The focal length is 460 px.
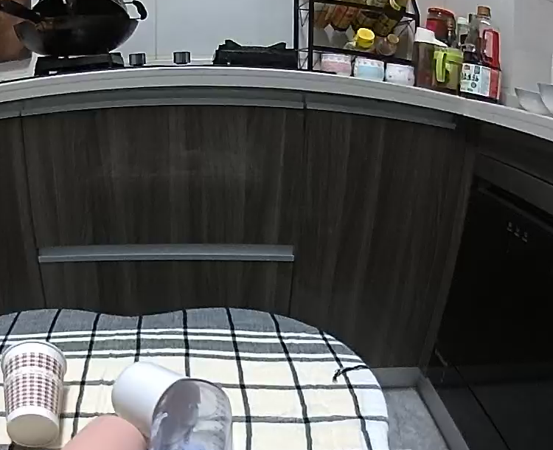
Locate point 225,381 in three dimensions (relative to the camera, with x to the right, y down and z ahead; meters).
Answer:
(-0.055, 0.176, 0.487)

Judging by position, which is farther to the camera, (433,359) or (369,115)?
(433,359)

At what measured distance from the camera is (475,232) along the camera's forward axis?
0.996m

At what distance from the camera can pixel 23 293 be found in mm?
977

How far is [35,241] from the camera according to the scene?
945 millimetres

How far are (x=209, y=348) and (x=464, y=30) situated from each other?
115.2 cm

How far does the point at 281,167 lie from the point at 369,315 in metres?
0.441

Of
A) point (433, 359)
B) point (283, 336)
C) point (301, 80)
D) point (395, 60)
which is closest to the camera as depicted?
point (283, 336)

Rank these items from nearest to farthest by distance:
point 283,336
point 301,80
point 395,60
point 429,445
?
1. point 283,336
2. point 301,80
3. point 429,445
4. point 395,60

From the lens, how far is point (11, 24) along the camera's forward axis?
1.247 meters

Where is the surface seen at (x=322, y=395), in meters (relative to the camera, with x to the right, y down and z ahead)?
(0.055, 0.186, 0.479)

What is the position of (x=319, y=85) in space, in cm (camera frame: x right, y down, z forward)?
(9.6, -29.5, 92.1)

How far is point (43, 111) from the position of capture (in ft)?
2.827

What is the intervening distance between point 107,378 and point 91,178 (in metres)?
0.577

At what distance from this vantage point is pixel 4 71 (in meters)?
1.293

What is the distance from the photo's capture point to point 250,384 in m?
0.488

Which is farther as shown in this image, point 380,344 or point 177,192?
point 380,344

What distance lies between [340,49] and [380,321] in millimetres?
761

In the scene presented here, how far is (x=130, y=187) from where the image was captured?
95.0 centimetres

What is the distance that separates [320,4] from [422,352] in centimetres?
104.4

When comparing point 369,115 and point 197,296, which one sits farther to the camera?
point 197,296

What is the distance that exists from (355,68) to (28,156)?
88.0cm

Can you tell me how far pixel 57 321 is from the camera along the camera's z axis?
22.78 inches
